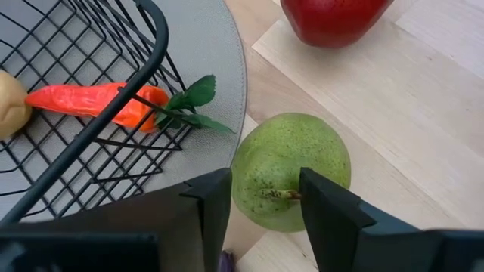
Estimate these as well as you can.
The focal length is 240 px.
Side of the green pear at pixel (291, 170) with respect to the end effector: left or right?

That's right.

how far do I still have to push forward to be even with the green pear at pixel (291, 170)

1 cm or so.

